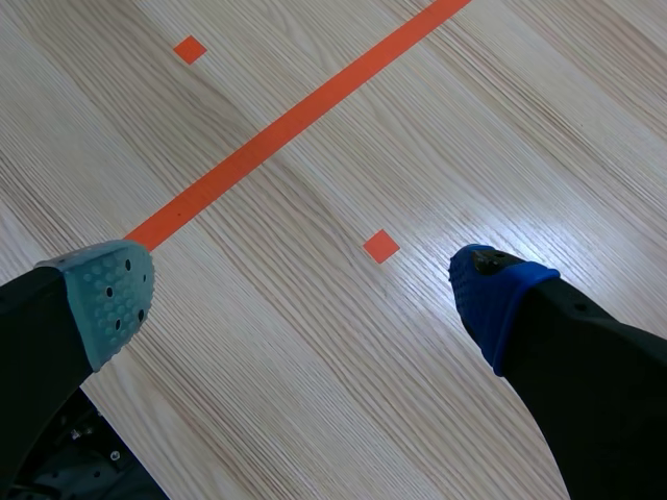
In this picture, how far from the camera is the point at (x=6, y=326)?
[A] 6 inches
[B] 4 inches
[C] 3 inches
C
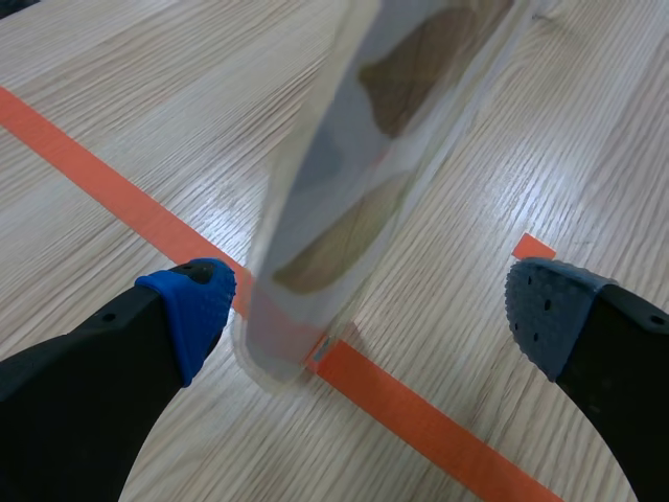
In this picture, how far from the camera is the point at (x=239, y=185)?
[A] 39 inches
[B] 79 inches
[C] 19 inches
[D] 10 inches
D
